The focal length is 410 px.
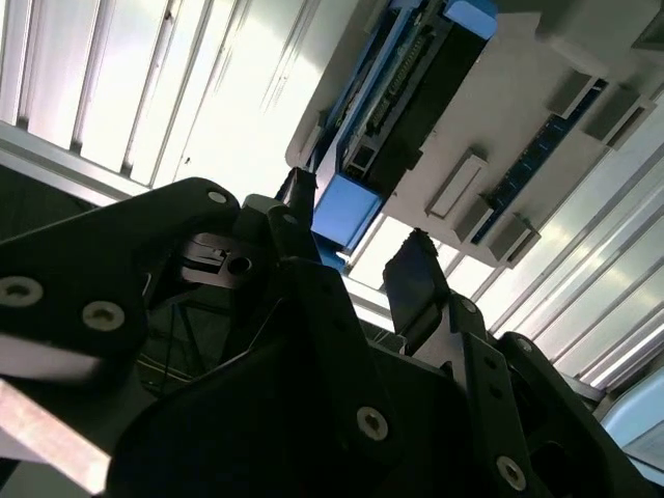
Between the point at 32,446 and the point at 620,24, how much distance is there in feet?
0.647

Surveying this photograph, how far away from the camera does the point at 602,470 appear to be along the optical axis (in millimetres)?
83

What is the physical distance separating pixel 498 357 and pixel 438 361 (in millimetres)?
14

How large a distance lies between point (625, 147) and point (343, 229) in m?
0.270

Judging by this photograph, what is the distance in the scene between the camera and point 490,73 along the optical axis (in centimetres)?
27.7

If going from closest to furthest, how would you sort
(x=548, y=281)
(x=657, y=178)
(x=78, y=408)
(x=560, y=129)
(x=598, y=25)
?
(x=78, y=408), (x=598, y=25), (x=560, y=129), (x=657, y=178), (x=548, y=281)

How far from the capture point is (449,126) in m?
0.295

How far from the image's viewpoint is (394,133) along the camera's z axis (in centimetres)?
15.2

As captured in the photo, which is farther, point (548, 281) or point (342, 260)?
point (548, 281)

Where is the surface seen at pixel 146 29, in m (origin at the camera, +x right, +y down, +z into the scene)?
(-0.123, -0.146, 0.274)

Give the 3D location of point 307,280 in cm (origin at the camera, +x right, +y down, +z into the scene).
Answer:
(-0.5, 0.7, 8.8)

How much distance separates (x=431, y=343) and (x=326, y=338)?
0.050 metres

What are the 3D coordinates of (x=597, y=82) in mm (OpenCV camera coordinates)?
(172, -106, 261)

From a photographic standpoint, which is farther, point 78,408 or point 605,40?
point 605,40

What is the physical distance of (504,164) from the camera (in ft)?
1.015

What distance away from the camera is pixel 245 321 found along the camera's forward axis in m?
0.102

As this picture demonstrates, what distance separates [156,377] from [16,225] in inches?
27.36

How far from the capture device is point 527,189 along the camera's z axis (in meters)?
0.319

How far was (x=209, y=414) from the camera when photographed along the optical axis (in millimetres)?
62

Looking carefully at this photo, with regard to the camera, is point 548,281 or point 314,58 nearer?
point 314,58

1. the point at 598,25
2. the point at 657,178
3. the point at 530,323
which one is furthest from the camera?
the point at 530,323

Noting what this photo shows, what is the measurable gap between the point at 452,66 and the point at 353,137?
4.3 centimetres

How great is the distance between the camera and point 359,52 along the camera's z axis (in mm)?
273
